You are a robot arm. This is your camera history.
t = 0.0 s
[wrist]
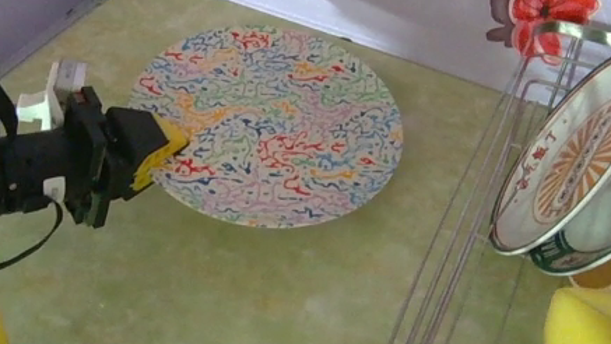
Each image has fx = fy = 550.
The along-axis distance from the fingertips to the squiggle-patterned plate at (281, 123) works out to 39 cm.
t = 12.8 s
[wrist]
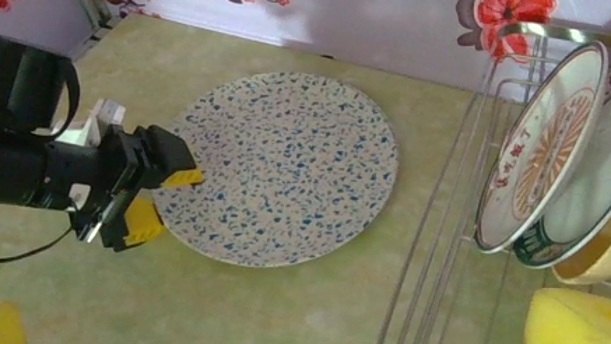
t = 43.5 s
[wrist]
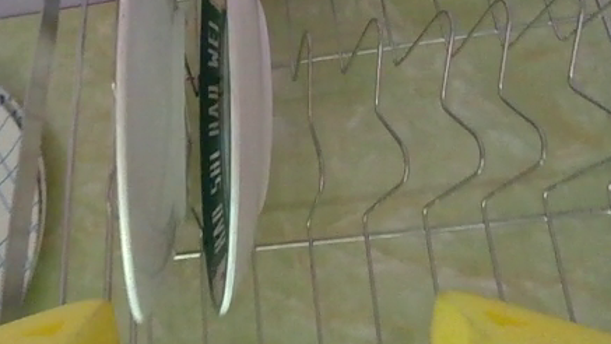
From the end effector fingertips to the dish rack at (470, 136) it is 26 cm.
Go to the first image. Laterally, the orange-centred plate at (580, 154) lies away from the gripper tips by 23 cm right.
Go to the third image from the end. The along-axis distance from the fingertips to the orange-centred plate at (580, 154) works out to 28 cm.
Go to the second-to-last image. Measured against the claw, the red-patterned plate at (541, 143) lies right.
